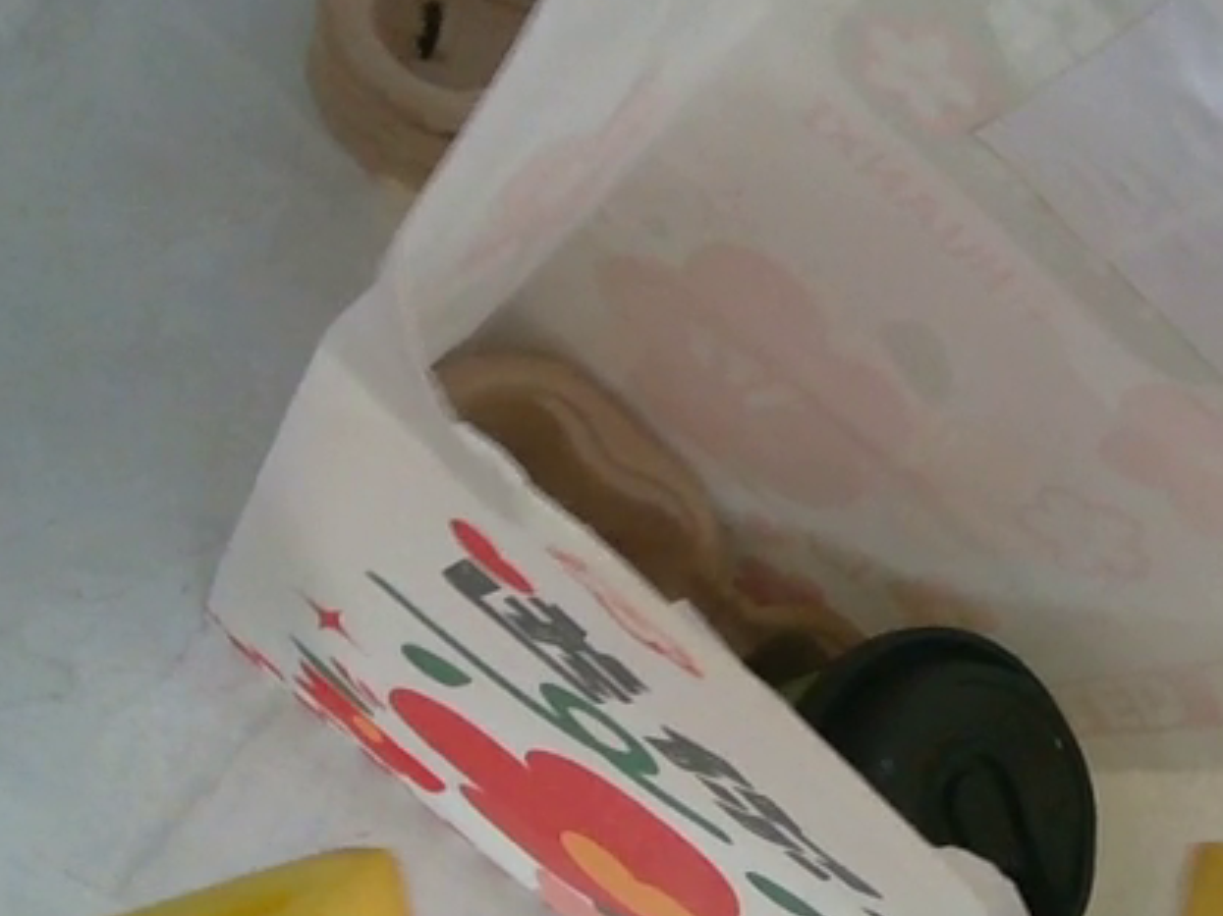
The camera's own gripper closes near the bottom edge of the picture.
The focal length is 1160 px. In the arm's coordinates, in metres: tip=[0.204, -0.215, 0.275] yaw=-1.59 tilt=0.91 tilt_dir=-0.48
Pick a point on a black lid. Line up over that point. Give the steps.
Black lid: pixel (962, 764)
Where the gripper would land: (301, 880)
Error right in the picture ~ 0.122 m
Error up in the picture ~ 0.025 m
Picture right, in the arm's axes = (cos(yaw), sin(yaw)) = (cos(-1.59), sin(-1.59)) = (-0.019, -1.000)
Picture up, in the arm's axes = (-sin(yaw), cos(yaw)) = (1.000, -0.019)
Move = error right * picture right + error up * picture up = 0.122 * (-0.019, -1.000) + 0.025 * (1.000, -0.019) = (0.023, -0.122) m
New position = tip + move = (0.204, -0.215) + (0.023, -0.122) = (0.227, -0.337) m
Distance to move = sqrt(0.023**2 + (-0.122)**2) = 0.124 m
Lined up before the move (within 0.02 m)? 0.124 >= 0.02, so no
